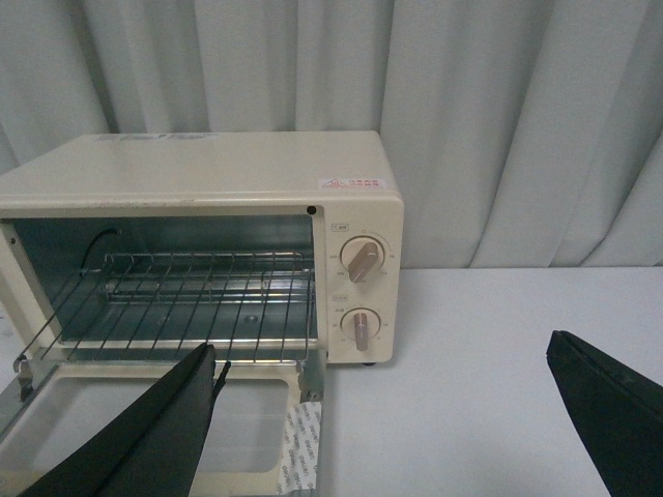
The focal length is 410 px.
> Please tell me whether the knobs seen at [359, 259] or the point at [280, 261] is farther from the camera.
point at [280, 261]
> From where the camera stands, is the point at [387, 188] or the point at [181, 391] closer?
point at [181, 391]
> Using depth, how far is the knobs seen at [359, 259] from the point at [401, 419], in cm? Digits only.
16.2
